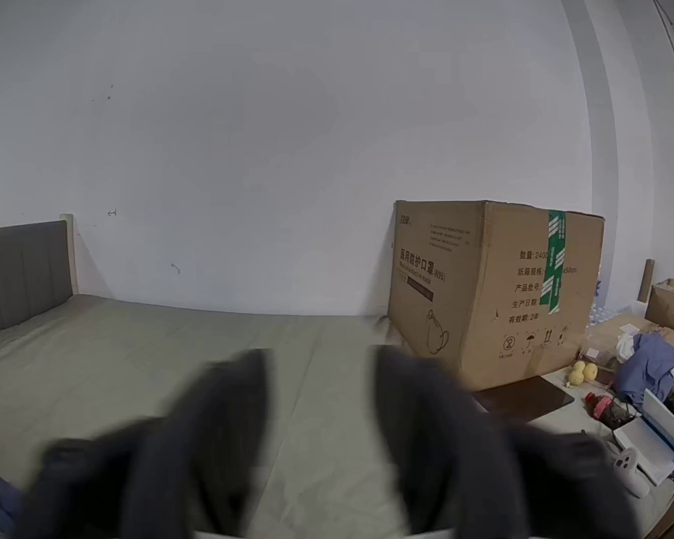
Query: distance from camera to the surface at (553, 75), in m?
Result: 1.065
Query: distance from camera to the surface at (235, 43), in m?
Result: 0.885
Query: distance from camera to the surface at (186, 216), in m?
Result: 1.036
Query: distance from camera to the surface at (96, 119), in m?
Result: 0.860
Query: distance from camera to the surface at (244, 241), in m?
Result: 1.090
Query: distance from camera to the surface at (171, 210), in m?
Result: 1.021
